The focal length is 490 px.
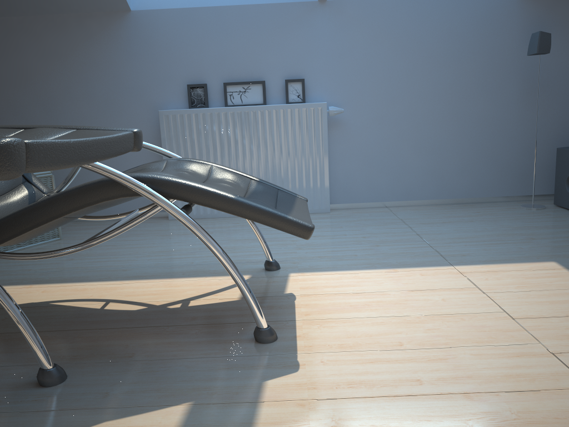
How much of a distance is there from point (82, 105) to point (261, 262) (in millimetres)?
2080

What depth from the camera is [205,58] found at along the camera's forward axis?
3556 mm

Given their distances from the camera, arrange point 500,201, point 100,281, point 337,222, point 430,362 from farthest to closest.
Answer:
1. point 500,201
2. point 337,222
3. point 100,281
4. point 430,362

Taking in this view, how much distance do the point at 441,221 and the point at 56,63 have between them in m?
2.92

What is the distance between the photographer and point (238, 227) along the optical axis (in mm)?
3289

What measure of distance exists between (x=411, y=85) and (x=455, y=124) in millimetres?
438

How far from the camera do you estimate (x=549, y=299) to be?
71.2 inches

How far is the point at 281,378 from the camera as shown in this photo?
1351 mm

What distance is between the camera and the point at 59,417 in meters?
1.22

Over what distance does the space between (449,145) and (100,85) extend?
2607 mm

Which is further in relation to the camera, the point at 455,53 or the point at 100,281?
the point at 455,53

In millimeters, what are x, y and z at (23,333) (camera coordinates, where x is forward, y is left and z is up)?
(1358, 720, -330)

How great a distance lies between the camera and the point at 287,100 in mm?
3557

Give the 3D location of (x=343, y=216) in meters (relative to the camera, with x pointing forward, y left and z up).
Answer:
(3.49, -0.41, -0.02)

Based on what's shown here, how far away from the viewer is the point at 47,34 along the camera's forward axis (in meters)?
3.53

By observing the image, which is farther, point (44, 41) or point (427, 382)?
point (44, 41)

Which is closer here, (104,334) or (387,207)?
(104,334)

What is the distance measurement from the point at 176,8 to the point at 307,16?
93 cm

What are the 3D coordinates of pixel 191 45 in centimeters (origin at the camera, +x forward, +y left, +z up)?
(354, 66, 120)

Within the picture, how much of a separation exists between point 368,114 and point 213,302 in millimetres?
2191

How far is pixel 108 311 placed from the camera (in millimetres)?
1908

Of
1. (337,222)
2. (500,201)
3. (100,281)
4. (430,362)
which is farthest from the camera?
(500,201)

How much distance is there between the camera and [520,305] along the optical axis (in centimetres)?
177
